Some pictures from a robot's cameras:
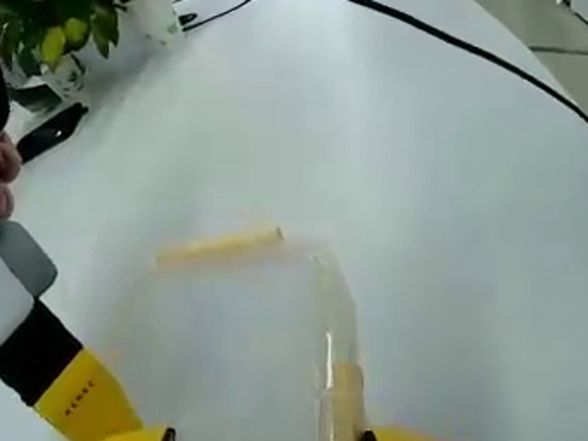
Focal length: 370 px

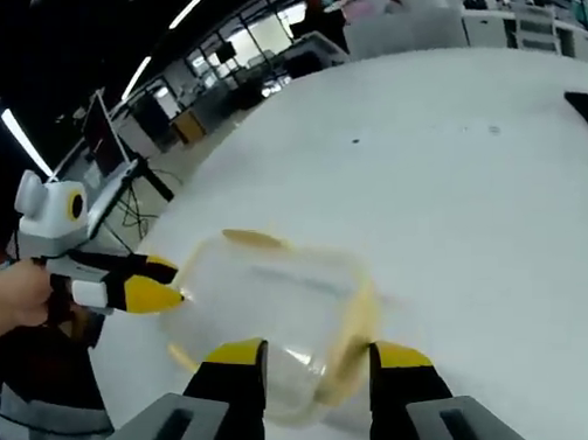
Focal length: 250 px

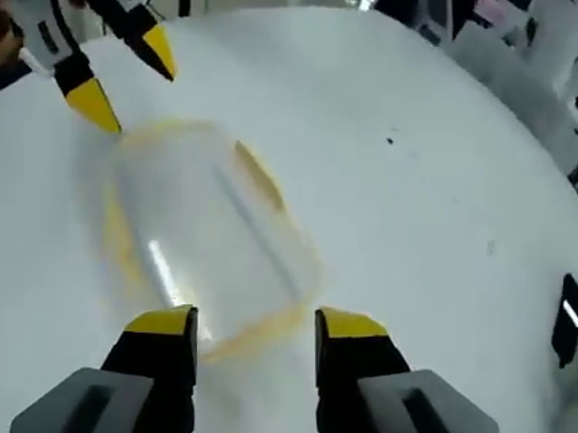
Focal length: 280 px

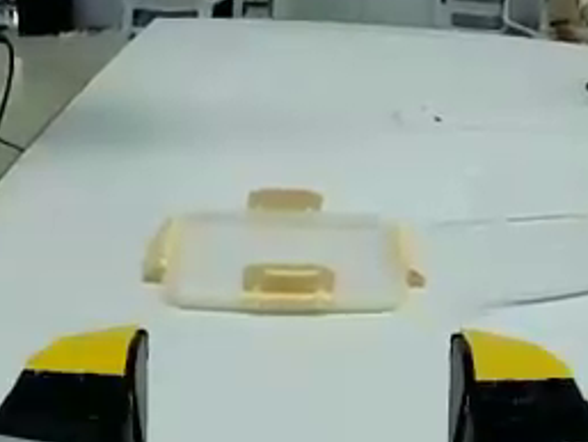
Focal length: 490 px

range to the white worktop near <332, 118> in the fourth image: 0.613 m.
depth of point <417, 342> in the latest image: 0.309 m.
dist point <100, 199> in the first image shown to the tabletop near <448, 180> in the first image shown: 0.318 m.
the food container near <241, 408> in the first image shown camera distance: 0.182 m.
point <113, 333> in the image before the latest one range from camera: 0.183 m.
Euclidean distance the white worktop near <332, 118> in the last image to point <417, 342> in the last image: 0.374 m.
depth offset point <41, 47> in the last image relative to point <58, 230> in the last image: 3.103 m.
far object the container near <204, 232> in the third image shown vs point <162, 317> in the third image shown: The container near <204, 232> in the third image shown.
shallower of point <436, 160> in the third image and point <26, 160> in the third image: Point <26, 160> in the third image.
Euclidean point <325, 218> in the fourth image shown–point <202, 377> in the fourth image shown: 0.181 m.
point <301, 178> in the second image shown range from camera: 0.359 m.
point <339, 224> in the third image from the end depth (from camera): 0.262 m.
